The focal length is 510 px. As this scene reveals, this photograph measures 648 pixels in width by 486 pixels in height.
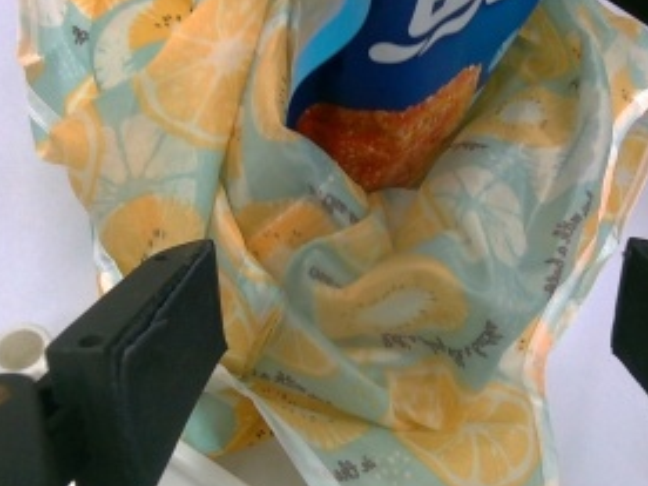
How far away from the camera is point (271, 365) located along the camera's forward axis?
6.10 inches

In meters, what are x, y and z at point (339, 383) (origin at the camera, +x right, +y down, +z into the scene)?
(0.005, 0.041, 0.150)

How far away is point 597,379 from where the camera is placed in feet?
0.78

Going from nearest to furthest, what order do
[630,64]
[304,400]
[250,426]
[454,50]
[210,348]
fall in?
[210,348], [454,50], [304,400], [250,426], [630,64]

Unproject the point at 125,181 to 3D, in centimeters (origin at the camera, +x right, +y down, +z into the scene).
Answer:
(-5.6, -1.8, 15.0)

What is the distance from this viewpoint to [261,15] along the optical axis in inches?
5.52

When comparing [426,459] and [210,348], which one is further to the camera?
[426,459]

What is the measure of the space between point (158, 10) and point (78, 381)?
13.7cm

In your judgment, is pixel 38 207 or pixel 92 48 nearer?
pixel 92 48

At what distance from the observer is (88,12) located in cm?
17.8

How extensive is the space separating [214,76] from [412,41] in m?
0.05

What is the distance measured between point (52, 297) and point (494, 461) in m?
0.17

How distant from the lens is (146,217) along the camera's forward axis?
14.3cm

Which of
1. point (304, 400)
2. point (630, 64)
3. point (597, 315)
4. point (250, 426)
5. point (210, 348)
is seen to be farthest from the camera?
point (597, 315)

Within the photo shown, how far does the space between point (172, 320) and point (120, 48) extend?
121 mm

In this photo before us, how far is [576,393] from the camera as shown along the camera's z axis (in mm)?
233

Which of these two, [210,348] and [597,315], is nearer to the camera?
[210,348]

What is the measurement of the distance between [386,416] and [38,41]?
16.9 cm

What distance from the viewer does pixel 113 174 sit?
0.504 ft

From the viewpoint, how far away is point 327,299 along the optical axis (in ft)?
0.48

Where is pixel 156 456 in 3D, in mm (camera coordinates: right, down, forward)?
(-23, 30, 74)

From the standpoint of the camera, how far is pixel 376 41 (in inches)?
4.82

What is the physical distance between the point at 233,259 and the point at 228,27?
64 mm
